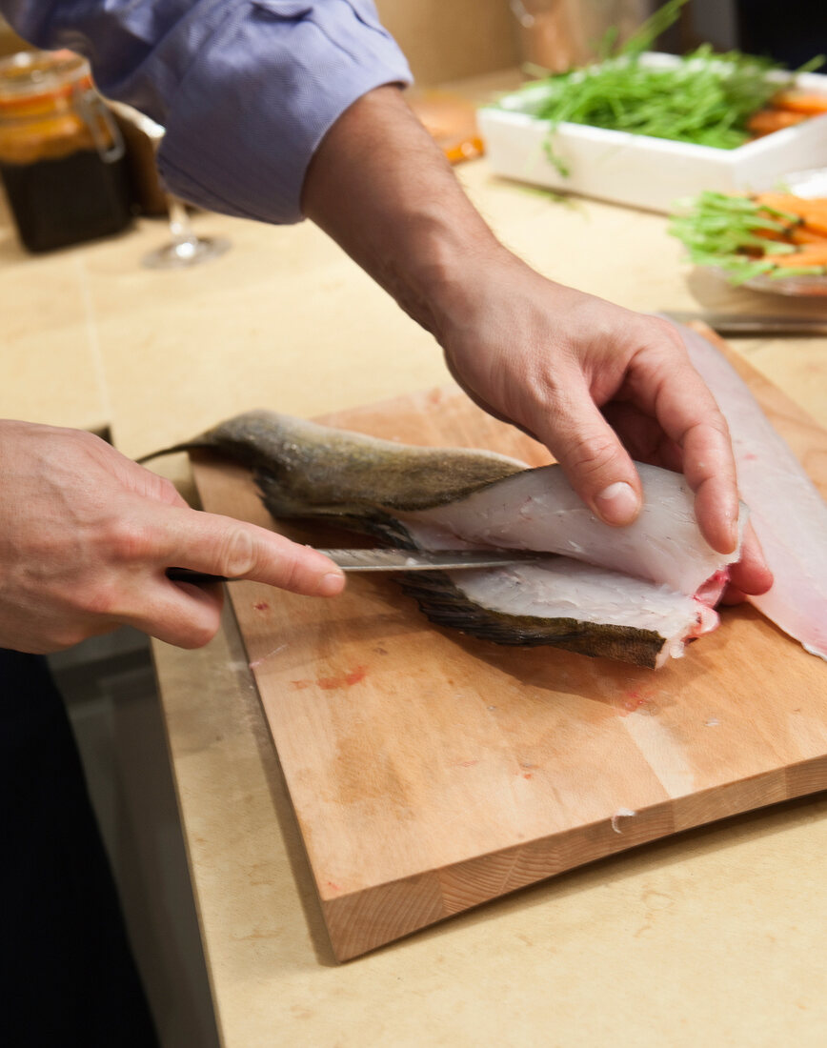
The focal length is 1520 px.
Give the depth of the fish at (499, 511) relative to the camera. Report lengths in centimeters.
74.2
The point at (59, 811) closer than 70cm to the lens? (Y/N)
N
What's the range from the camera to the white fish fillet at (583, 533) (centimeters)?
72.3
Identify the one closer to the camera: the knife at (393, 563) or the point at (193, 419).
knife at (393, 563)
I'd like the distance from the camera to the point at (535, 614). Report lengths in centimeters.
70.2
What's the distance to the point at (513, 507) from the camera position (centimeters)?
73.8
